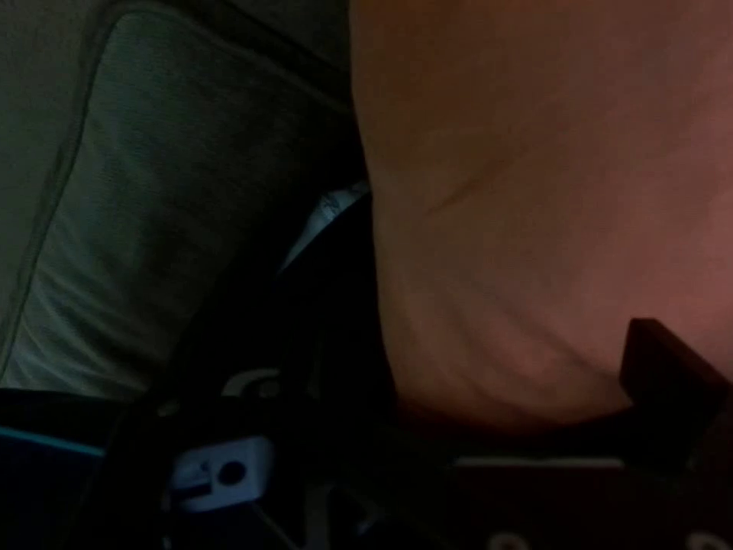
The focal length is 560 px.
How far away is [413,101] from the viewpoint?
0.186 m

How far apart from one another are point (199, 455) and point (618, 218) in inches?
5.42

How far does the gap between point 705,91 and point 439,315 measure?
108 millimetres

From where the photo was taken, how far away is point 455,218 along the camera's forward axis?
0.189 meters

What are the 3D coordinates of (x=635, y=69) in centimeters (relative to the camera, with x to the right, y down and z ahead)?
(7.6, -5.8, 15.9)

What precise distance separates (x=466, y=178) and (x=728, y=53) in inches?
3.07

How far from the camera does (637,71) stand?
0.523ft

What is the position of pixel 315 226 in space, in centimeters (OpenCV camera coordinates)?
(-2.6, -2.5, 28.4)

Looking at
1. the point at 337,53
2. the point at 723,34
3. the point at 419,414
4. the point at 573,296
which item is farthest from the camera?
the point at 337,53

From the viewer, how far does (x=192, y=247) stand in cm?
39.2

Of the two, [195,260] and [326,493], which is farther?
[195,260]

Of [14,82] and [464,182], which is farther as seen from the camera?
[14,82]

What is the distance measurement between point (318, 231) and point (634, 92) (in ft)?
0.531

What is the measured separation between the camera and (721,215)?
0.169 metres

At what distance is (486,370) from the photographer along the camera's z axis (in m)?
0.211

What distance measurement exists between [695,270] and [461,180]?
0.078m

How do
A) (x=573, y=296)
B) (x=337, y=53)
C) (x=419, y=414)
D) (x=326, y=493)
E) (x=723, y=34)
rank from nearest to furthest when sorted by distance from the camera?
(x=326, y=493) → (x=723, y=34) → (x=573, y=296) → (x=419, y=414) → (x=337, y=53)

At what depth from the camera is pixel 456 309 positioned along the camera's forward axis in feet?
0.671

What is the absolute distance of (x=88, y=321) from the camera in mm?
439

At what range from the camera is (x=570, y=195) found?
0.568ft

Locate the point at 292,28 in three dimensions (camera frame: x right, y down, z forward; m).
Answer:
(-0.044, -0.145, 0.329)

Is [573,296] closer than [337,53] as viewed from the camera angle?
Yes

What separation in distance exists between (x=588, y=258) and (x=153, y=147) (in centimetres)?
28.7
